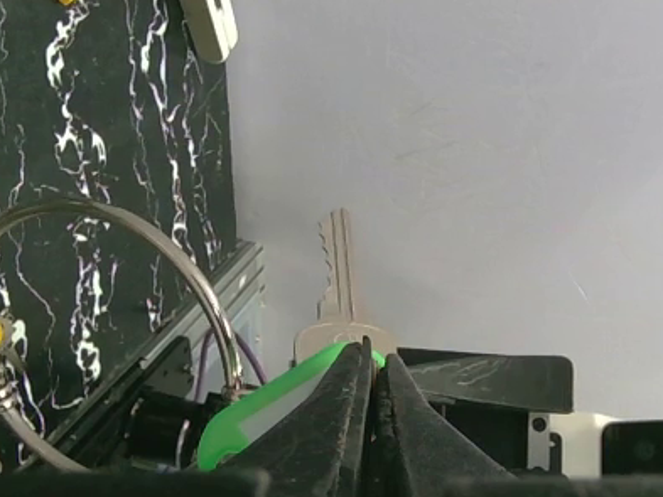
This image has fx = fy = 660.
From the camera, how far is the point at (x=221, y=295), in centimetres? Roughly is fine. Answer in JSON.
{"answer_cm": 77}
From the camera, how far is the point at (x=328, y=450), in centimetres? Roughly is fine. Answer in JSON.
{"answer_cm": 9}
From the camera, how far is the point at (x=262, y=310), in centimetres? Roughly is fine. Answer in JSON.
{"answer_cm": 88}
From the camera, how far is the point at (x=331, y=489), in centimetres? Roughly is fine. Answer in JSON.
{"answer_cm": 7}
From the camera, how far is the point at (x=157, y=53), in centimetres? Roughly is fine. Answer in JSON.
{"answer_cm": 57}
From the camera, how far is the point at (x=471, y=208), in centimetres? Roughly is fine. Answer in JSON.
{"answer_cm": 71}
